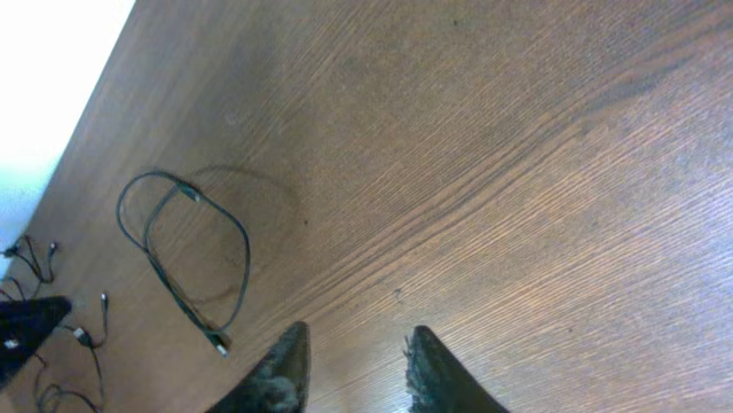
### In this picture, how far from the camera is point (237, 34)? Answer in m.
0.369

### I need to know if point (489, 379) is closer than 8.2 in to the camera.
No.

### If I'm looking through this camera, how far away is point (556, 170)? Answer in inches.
10.2

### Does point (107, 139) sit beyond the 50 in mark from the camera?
No.

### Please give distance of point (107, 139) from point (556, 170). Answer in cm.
53.7

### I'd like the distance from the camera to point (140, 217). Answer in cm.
48.6

